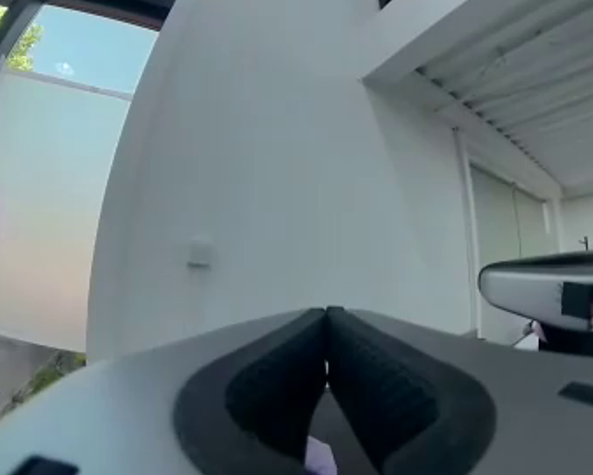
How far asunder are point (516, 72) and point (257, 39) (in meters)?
1.938

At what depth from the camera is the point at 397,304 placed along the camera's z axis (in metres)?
1.407

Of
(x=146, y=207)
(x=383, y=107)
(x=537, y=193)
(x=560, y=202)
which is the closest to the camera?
(x=146, y=207)

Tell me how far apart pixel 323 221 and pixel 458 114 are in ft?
5.909

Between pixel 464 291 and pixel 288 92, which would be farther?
pixel 464 291

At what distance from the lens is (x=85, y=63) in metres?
1.012

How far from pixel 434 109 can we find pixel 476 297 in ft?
5.028

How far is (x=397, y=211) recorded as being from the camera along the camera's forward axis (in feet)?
4.858

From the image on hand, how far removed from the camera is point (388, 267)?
1403 millimetres

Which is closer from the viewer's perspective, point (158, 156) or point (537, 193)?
point (158, 156)

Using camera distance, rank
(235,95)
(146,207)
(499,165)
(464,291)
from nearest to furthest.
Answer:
(146,207)
(235,95)
(464,291)
(499,165)

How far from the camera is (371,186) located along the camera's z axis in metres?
1.392

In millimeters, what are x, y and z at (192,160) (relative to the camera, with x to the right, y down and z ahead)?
(-410, -287, 964)

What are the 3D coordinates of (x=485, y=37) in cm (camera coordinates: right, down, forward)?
(122.0, -124.0, 113.4)

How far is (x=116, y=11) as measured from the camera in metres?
1.019

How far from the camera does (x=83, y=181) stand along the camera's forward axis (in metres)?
1.014

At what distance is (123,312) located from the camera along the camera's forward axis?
83.7cm

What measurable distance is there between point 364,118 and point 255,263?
40.95 inches

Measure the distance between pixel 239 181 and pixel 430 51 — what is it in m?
1.298

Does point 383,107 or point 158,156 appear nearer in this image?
point 158,156

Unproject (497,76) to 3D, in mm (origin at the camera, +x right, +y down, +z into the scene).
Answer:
(1567, -1192, 1457)

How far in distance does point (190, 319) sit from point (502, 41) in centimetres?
232.3

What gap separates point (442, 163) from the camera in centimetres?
180.9
